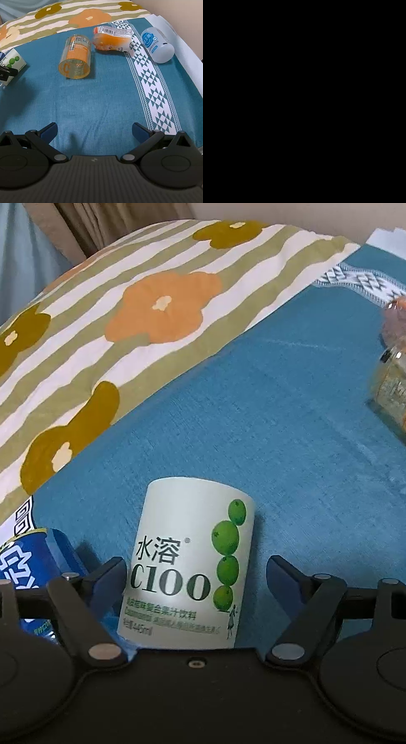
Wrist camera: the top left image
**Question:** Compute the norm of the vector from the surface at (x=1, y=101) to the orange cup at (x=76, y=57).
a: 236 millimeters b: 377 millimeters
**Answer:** a

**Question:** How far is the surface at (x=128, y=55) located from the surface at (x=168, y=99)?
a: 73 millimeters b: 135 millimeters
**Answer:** b

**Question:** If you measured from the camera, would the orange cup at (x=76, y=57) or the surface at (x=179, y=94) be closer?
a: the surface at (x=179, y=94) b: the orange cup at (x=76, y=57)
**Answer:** b

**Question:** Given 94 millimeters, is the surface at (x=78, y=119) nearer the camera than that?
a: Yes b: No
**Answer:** b

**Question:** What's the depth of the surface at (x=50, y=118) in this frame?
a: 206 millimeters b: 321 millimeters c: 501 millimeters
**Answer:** a

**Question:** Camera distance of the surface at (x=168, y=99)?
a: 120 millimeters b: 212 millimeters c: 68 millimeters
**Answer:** b

